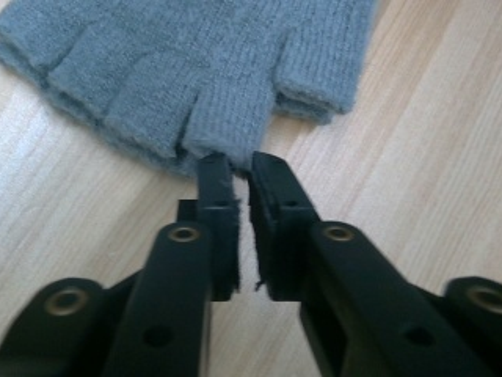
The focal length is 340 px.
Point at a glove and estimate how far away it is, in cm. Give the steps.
Pixel: (173, 73)
Endpoints: (40, 87), (355, 87)
Apparent span = 355 - 40 = 315 px
Actual span ~ 11.1 cm
Depth = focal length * actual span / apparent span = 340 * 11.1 / 315 = 12.0 cm
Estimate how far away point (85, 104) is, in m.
0.116
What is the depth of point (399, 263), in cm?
13.6
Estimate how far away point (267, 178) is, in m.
0.090
